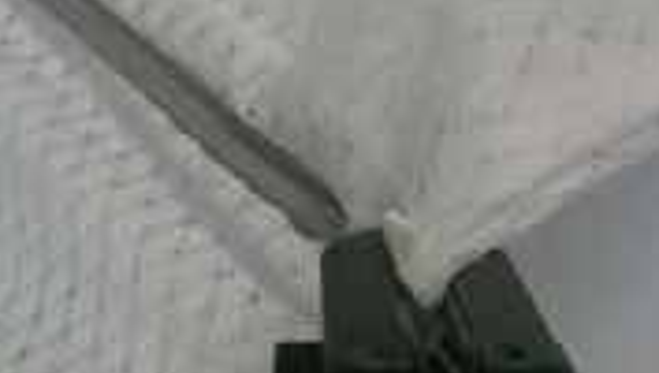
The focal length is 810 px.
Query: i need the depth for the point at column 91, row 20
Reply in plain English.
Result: I'd say 17.3 centimeters.
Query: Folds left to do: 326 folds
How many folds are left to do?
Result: 326 folds
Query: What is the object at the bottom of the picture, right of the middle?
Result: It is a dark two-jawed gripper.
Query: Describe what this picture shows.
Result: A dark gripper is at a fold of white textured fabric that has a grey strip running diagonally across it, with a plain pale grey surface at the lower right.
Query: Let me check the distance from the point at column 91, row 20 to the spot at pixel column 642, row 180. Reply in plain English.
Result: About 12.1 centimeters.
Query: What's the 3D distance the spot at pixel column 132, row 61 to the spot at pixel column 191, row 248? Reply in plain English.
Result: It comes to 4.6 centimeters.
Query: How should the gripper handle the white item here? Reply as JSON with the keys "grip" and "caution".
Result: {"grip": "pinch a fold or edge gently between the two jaws", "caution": "move slowly so the textured fabric does not snag or slip"}
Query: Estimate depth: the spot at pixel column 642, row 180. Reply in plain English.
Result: Close to 17.1 centimeters.
